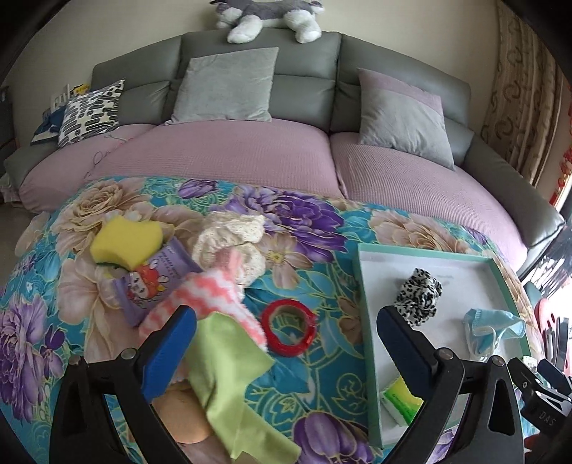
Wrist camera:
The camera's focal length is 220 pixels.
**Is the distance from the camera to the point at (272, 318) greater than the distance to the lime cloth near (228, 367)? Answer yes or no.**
Yes.

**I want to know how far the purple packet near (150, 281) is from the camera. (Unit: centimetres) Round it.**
20 cm.

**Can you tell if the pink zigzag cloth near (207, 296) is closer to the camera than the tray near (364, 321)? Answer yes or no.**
Yes.

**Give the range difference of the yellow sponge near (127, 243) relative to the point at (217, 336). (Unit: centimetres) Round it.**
8 cm.

